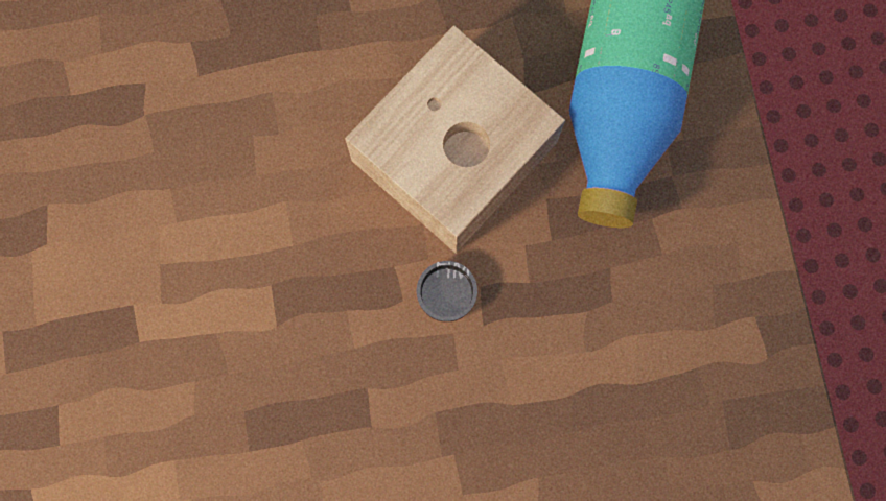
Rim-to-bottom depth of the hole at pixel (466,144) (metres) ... 0.02
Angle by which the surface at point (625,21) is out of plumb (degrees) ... 66
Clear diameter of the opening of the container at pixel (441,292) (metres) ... 0.03
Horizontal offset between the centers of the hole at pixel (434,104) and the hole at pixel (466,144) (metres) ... 0.03
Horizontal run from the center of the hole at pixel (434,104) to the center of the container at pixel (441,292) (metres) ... 0.10
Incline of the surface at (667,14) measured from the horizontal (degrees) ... 15
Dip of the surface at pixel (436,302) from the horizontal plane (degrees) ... 0
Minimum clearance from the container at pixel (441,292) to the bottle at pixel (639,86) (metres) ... 0.07
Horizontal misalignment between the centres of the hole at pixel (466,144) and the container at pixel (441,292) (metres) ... 0.07
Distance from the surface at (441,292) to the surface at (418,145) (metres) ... 0.08
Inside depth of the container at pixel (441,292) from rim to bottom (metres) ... 0.01
